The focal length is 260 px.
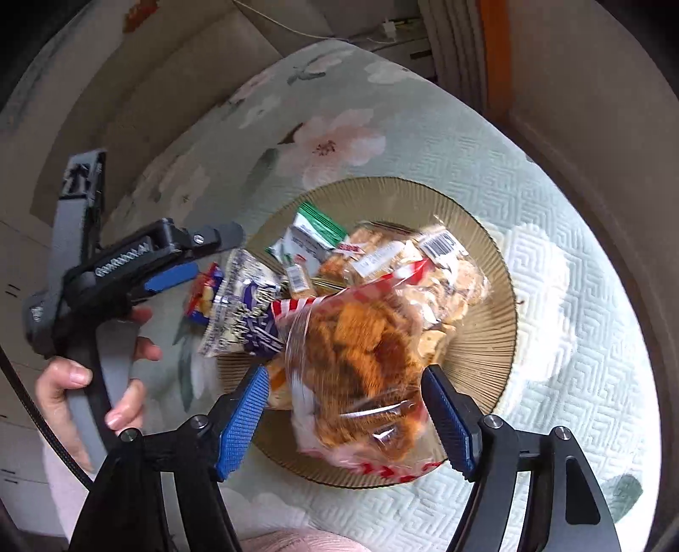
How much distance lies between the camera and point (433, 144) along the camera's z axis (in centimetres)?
30.9

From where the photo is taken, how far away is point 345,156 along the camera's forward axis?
362 millimetres

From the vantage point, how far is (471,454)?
6.4 centimetres

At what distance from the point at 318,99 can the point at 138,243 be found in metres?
0.548

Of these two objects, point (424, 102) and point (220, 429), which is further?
point (424, 102)

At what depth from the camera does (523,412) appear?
0.178 m

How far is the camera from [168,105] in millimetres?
704

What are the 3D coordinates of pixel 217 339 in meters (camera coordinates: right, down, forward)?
(-0.122, 0.045, 0.238)

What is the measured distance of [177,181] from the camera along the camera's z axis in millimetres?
627

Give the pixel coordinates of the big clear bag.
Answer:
[361,365]

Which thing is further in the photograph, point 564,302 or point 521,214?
point 521,214

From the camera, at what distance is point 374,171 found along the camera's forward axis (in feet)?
1.078

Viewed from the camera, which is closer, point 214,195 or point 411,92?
point 411,92

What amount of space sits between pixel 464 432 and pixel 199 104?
4.178 feet

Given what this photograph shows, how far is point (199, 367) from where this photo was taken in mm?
339

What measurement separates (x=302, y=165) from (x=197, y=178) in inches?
14.38

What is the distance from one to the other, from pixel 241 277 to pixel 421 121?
0.351 meters

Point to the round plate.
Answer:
[480,353]

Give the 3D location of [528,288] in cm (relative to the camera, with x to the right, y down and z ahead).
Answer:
(18.7, -0.6, 21.2)
